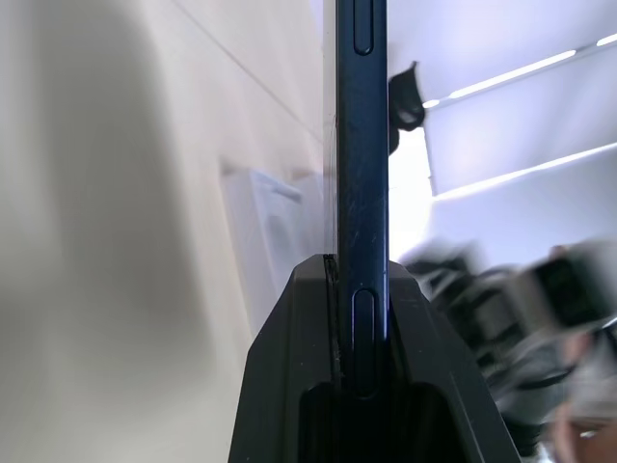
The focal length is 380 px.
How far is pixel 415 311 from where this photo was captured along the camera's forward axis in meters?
0.070

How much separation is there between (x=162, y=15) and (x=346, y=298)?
0.251 m

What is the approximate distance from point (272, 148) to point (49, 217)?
0.803 feet

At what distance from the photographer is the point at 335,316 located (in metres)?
0.069

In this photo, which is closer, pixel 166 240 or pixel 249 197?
pixel 166 240

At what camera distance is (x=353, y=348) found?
6.3 centimetres

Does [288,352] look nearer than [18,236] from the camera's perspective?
Yes

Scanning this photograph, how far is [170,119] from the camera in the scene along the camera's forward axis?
8.48 inches

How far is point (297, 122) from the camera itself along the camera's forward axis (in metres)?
0.460

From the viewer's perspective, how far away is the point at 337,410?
0.200 feet

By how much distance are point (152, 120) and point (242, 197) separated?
84 millimetres

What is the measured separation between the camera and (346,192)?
0.065 metres

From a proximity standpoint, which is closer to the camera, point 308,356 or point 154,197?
point 308,356

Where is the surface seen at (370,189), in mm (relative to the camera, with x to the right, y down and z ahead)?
(11, -7, 65)

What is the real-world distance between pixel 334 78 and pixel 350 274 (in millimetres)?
38

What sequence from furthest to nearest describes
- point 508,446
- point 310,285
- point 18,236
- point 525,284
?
point 525,284 > point 18,236 > point 310,285 > point 508,446

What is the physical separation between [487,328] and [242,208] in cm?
17.6

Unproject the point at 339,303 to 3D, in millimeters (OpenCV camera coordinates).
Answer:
(5, 12, 64)

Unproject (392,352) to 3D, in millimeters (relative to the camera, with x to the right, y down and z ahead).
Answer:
(14, 20, 64)

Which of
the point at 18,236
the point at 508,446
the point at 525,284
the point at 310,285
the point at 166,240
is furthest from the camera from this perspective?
the point at 525,284

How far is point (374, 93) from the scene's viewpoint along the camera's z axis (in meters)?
0.067

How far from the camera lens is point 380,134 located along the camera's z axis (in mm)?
67

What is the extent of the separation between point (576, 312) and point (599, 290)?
0.017 metres
